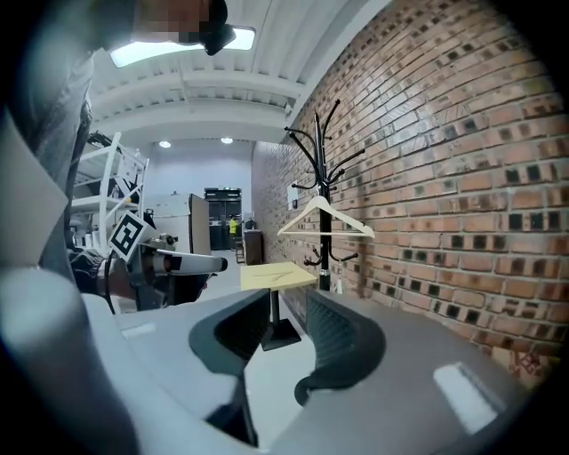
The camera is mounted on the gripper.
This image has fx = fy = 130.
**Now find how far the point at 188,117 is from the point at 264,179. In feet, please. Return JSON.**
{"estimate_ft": 6.4}

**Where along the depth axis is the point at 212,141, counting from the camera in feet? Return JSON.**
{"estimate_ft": 14.3}

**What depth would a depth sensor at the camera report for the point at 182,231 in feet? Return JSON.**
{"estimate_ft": 7.1}

